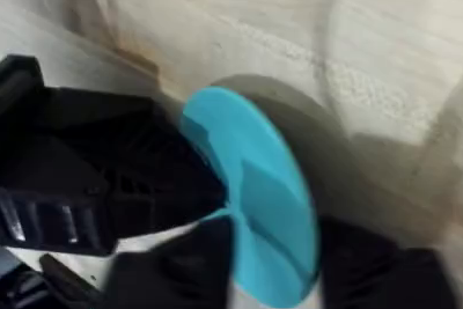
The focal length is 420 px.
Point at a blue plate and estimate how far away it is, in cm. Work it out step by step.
Pixel: (234, 135)
Edges: (218, 87), (296, 304)
Size in pixels = √((296 − 218)² + (304 − 87)²) = 231 px
True size ≈ 10.5 cm
Depth = focal length × true size ÷ size in pixels = 420 × 10.5 ÷ 231 = 19.1 cm
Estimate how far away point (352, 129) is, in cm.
18.0
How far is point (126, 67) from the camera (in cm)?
23.8
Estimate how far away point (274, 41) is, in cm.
17.8
